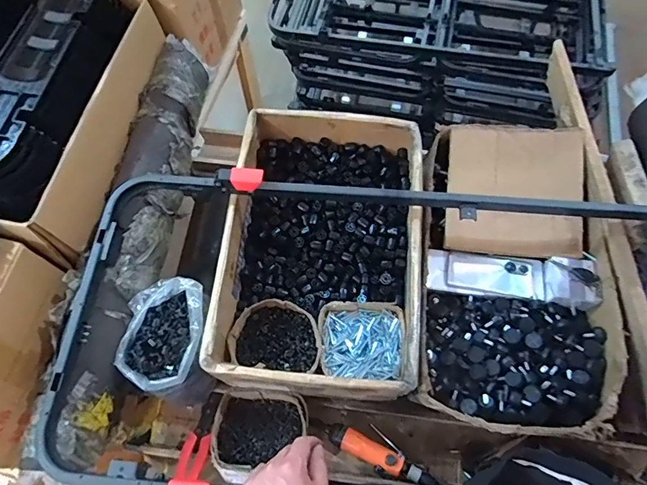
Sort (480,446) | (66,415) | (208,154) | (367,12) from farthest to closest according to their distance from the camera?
(367,12) > (208,154) > (480,446) > (66,415)

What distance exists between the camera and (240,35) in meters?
1.28

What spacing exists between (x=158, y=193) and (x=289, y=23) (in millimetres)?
952

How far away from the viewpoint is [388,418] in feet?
2.83

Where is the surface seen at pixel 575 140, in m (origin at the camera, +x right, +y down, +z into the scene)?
(0.492, -0.199, 0.868)

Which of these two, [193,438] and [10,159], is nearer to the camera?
[10,159]

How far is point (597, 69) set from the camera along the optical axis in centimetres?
130.4

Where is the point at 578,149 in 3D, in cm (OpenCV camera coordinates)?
(49.4, -18.1, 86.2)

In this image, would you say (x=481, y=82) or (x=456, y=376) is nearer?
(x=456, y=376)

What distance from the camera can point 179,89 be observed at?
923 mm

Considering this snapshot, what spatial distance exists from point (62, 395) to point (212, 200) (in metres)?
0.53

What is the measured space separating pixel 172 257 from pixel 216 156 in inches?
11.11

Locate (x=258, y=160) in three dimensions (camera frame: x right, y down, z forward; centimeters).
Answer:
(-14.0, -17.5, 94.9)

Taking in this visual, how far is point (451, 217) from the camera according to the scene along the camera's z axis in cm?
84.2

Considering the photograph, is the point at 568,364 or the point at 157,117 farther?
the point at 157,117

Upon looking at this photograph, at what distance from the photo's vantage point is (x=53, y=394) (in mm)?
649

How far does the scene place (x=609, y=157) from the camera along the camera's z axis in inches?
36.27

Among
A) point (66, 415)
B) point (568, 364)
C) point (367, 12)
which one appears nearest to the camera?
point (66, 415)

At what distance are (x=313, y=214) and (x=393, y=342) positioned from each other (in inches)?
11.76

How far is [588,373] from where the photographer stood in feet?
2.41

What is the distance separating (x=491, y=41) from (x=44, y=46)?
1.59m

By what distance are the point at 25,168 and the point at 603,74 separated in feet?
4.88

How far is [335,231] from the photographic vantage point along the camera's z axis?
91.1 cm
